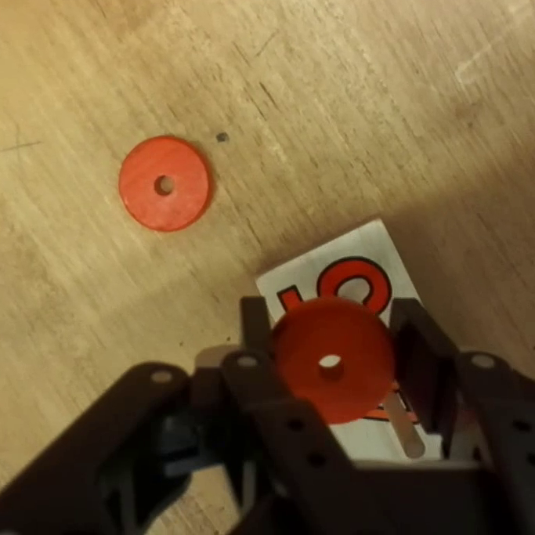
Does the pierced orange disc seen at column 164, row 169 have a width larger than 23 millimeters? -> yes
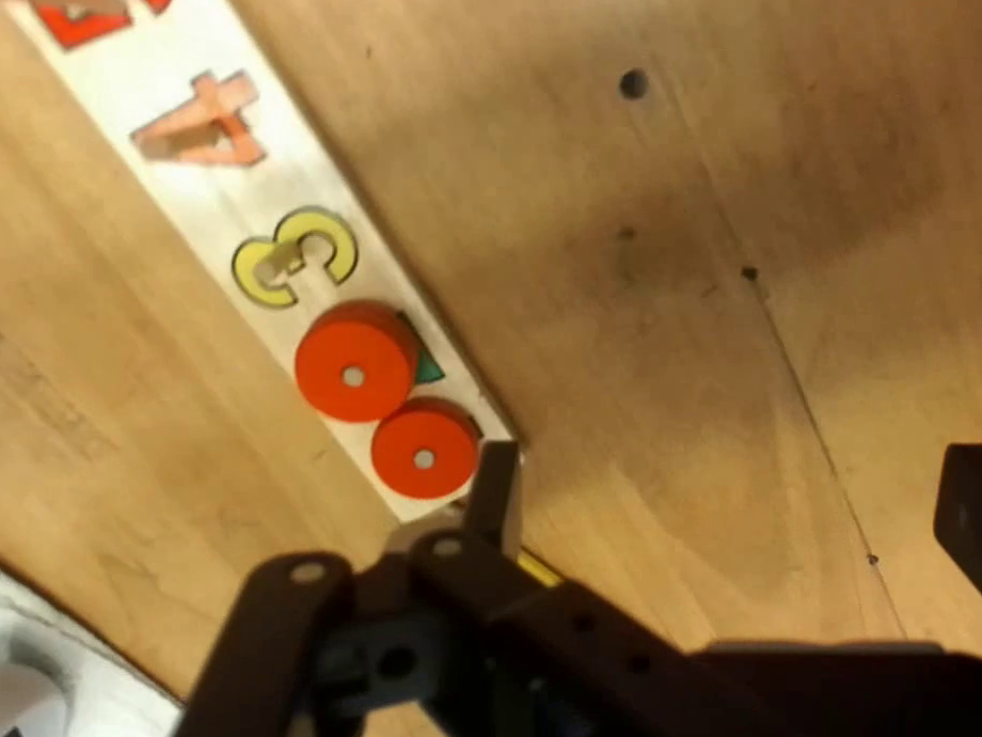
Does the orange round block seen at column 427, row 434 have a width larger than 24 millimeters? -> yes
